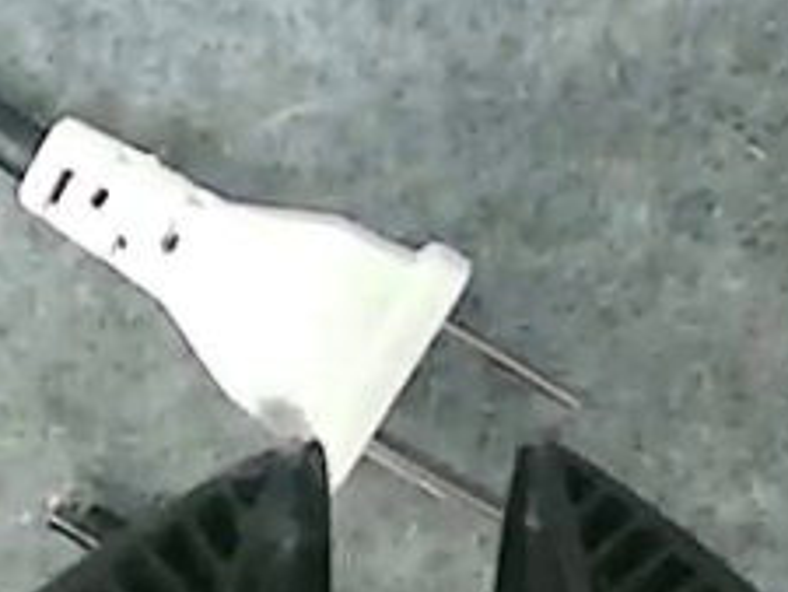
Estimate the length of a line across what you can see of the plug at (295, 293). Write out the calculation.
Actual size ≈ 1.9 cm
Edge pixels: (222, 383), (356, 221)
Size in pixels = √((356 - 222)² + (383 - 221)²) = 210 px
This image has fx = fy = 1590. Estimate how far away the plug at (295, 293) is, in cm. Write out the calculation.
Distance from the camera = focal length × actual size / size in pixels = 1590 × 1.9 / 210 = 14.4 cm
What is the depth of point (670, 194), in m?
0.15
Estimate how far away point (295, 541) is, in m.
0.12
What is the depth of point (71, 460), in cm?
15.5
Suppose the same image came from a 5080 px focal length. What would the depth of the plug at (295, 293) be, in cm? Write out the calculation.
Distance from the camera = focal length × actual size / size in pixels = 5080 × 1.9 / 210 = 46.0 cm
